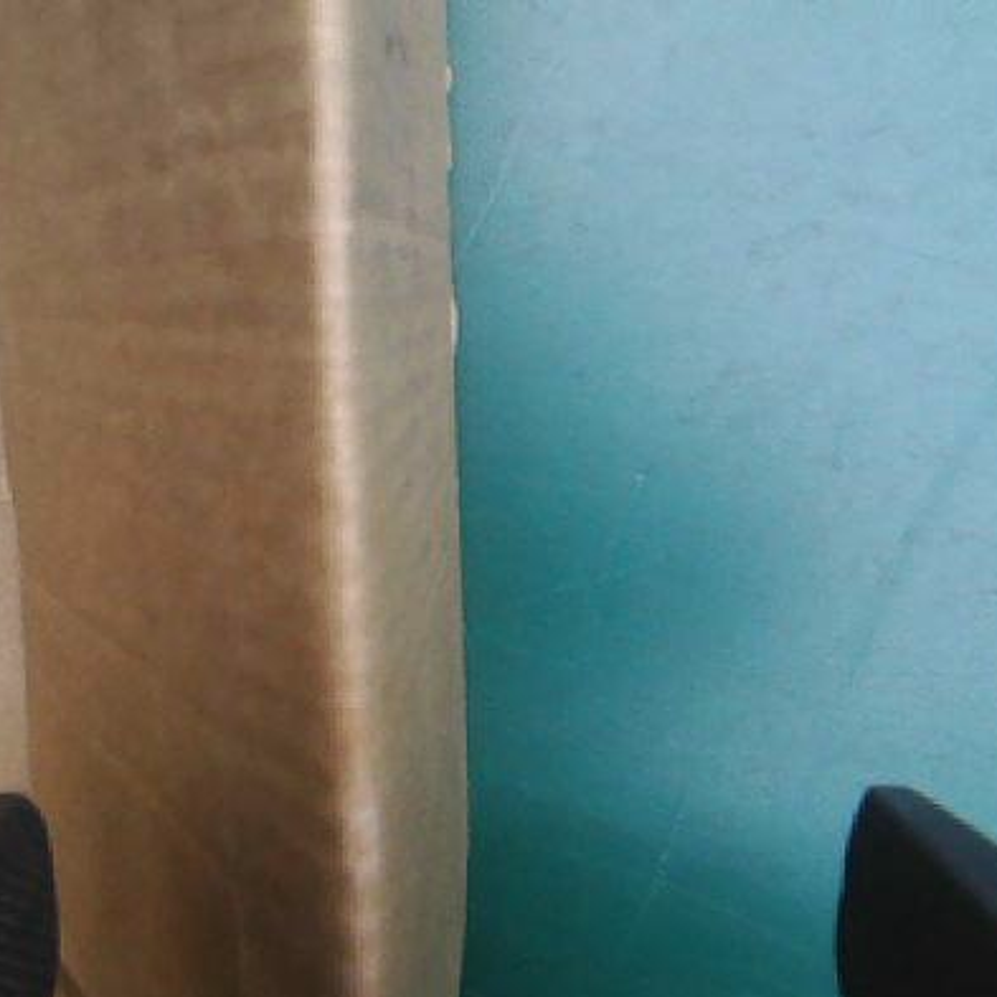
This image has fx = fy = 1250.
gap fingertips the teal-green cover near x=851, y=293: 4 in
